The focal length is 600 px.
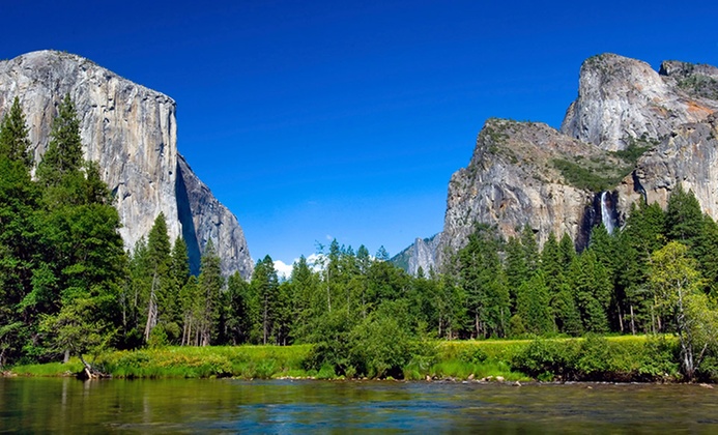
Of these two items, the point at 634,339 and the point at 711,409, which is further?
the point at 634,339

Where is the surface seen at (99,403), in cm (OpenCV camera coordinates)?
(-1120, 804, 2581)

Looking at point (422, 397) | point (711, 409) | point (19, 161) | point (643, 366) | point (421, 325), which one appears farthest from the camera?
point (19, 161)

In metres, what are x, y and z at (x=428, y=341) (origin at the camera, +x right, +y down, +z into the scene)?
(5.19, 9.26, 44.69)

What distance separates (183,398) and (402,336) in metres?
18.7

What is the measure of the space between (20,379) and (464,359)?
1194 inches

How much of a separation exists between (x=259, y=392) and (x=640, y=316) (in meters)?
51.2

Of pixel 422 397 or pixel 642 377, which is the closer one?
pixel 422 397

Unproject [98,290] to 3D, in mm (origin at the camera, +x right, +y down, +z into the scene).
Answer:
(-21038, 5909, 48312)

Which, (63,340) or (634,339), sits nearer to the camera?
(63,340)

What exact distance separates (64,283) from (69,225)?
16.3 ft

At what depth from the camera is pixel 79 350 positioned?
40.8m

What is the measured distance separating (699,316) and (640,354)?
435 cm

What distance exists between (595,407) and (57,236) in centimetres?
4027

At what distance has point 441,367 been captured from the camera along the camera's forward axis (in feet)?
141

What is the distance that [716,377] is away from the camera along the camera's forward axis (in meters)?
36.0

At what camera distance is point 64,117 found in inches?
2527

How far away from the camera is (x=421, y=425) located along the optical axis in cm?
2041

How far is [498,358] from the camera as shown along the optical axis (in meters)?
42.3

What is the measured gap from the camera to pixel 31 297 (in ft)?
149

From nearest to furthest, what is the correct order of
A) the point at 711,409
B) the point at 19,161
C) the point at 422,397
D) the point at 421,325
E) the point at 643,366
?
the point at 711,409, the point at 422,397, the point at 643,366, the point at 421,325, the point at 19,161

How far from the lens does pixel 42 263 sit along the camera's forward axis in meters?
46.9

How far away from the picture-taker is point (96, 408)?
78.5 ft
